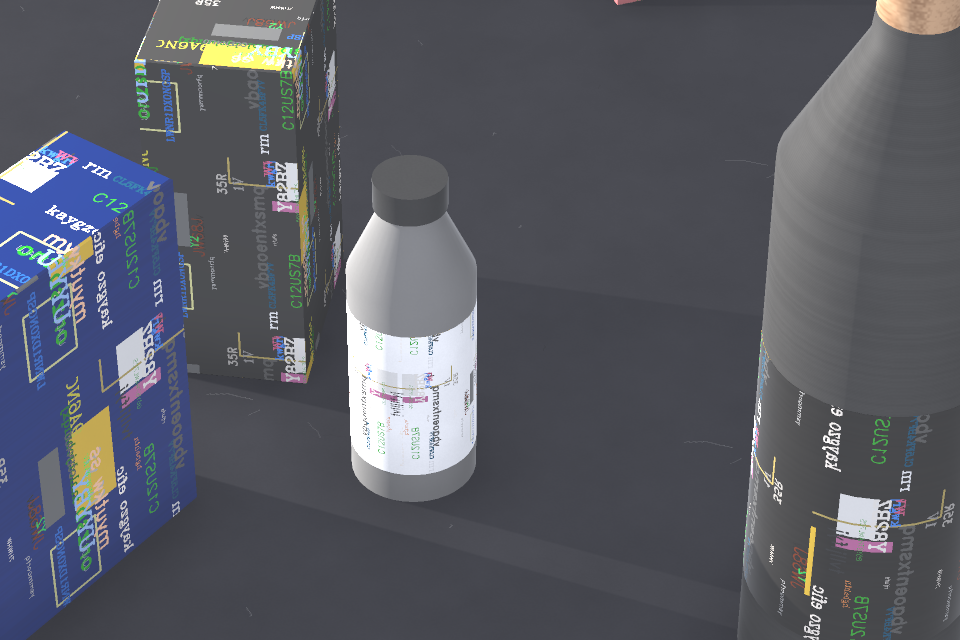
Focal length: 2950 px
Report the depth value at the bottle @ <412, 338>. Looks like 1.17m.
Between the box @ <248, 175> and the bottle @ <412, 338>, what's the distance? That's roughly 0.11m.
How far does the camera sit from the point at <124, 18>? Somewhere near 1.51m.
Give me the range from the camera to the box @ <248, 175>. Roughly 1.22m.
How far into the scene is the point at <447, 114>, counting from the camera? The depth is 1.45m.
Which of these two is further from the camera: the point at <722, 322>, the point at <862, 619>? The farther one is the point at <722, 322>.
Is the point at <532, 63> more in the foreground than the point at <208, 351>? no
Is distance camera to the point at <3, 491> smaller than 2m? yes
